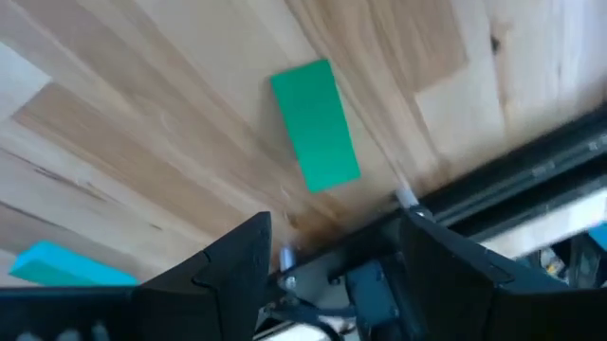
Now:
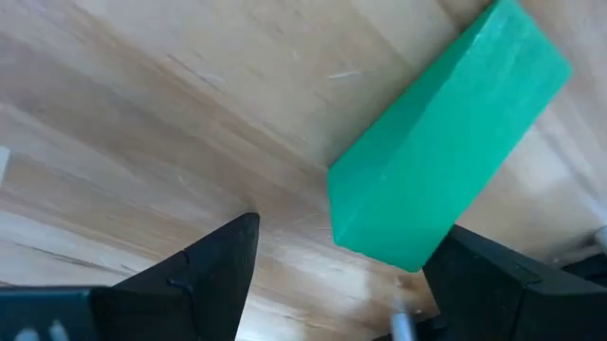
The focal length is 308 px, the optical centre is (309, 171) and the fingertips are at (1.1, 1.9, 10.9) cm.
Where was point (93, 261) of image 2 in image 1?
[67, 177]
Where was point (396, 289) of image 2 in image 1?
[286, 225]
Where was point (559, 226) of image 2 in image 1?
[377, 190]
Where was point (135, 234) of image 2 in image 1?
[115, 157]
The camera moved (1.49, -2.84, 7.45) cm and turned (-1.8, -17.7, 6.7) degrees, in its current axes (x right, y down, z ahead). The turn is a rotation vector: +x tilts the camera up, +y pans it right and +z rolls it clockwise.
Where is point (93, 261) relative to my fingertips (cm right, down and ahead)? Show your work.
In image 1: (67, 177)
Lens distortion: small
With the camera's turn undone = (67, 177) rotated by (1.8, 17.7, -6.7) degrees = (195, 186)
Parallax in x = 195 - 93 = 102 px
Pixels from centre = 195 - 309 = -114 px
Depth = (focal length * move right - pixels from centre * move ahead) / parallax = (308 * 1.49 - (-114) * 7.45) / 102 = (458.92 - (-849.3)) / 102 = 1308.22 / 102 = 12.8 cm
Right of the camera = (x - centre x) * depth / focal length = (93 - 309) * 12.8 / 308 = -9.0 cm
Down from the camera = (y - centre y) * depth / focal length = (261 - 171) * 12.8 / 308 = 3.7 cm
Offset = (right, down, depth) - fingertips = (-9.0, 3.7, 12.8) - (1.1, 1.9, 10.9) = (-10.1, 1.8, 1.9) cm
Is that point where the fingertips would close? no
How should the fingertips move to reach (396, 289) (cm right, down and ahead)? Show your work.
In image 1: (286, 225)
Lens distortion: small
With the camera's turn undone = (286, 225) rotated by (1.8, 17.7, -6.7) degrees = (388, 213)
Parallax in y = 213 - 289 = -76 px
Pixels from centre = 213 - 171 = 42 px
Depth = (focal length * move down - pixels from centre * move ahead) / parallax = (308 * (-2.84) - 42 * 7.45) / (-76) = (-874.72 - 312.9) / (-76) = -1187.62 / (-76) = 15.6 cm
Right of the camera = (x - centre x) * depth / focal length = (396 - 309) * 15.6 / 308 = 4.4 cm
Down from the camera = (y - centre y) * depth / focal length = (289 - 171) * 15.6 / 308 = 6.0 cm
Offset = (right, down, depth) - fingertips = (4.4, 6.0, 15.6) - (1.1, 1.9, 10.9) = (3.3, 4.1, 4.7) cm
Is that point where the fingertips would close? no
